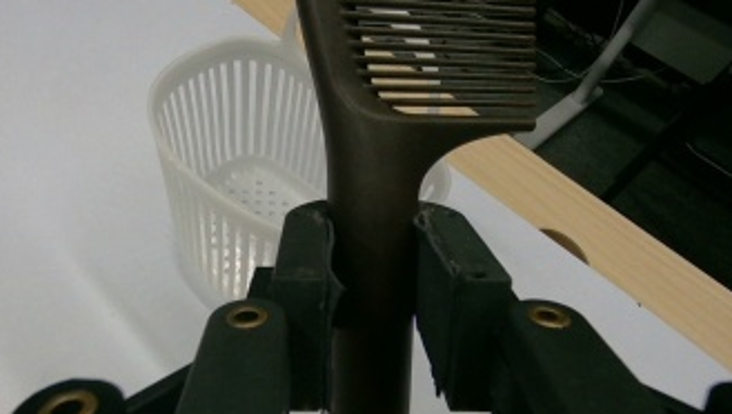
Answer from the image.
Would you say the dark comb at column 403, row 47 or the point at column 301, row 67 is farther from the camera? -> The point at column 301, row 67
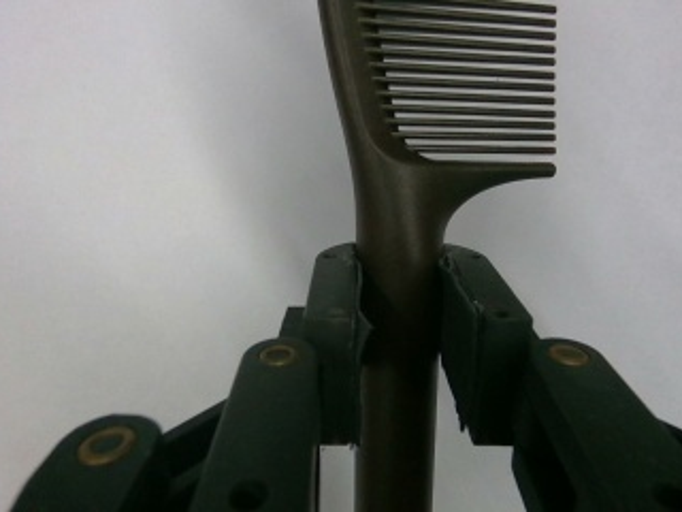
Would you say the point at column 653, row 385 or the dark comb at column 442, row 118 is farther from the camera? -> The point at column 653, row 385
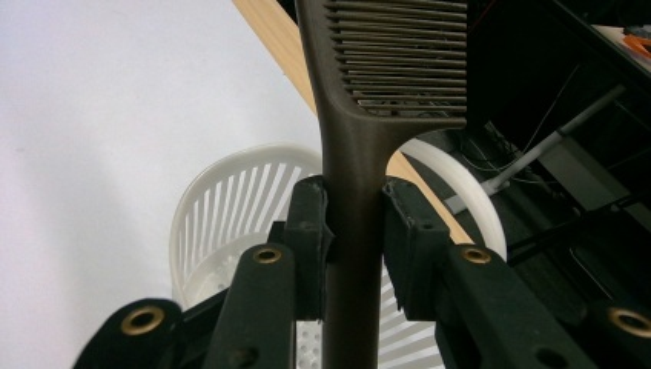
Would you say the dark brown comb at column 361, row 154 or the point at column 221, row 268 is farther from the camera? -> The point at column 221, row 268
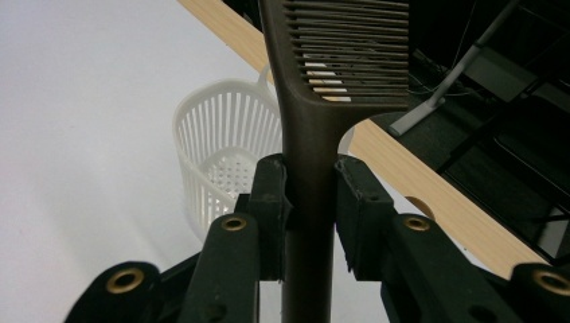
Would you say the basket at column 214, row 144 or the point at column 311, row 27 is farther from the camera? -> The basket at column 214, row 144
